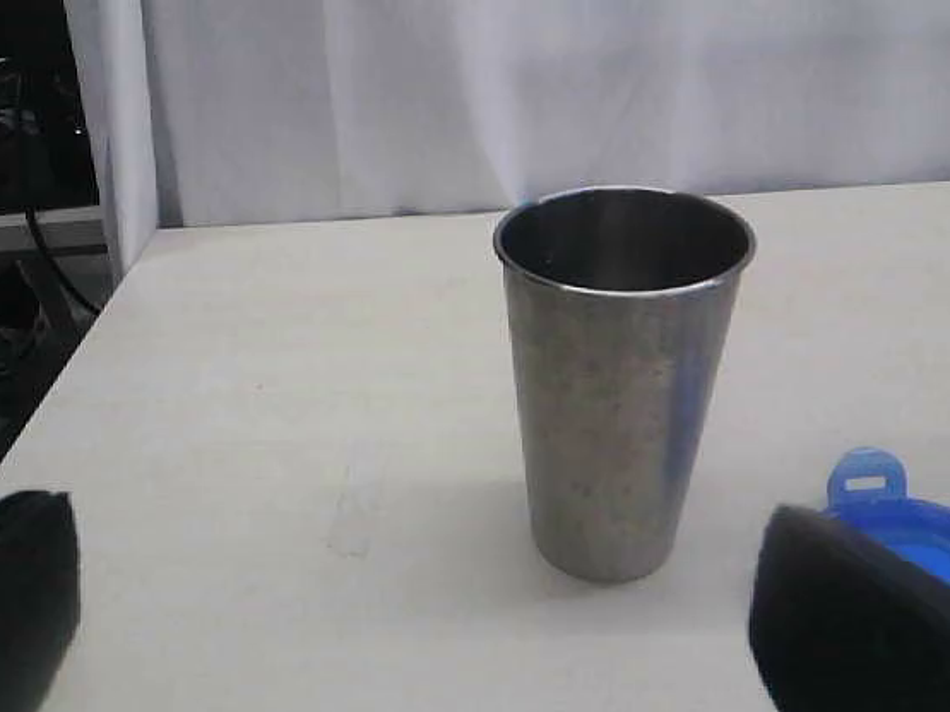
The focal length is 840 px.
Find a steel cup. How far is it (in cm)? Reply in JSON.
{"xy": [623, 384], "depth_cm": 28.3}
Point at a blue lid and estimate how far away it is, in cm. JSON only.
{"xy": [909, 522], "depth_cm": 36.3}
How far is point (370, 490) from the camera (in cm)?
41.0
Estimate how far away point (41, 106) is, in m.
0.775
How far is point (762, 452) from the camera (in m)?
0.412
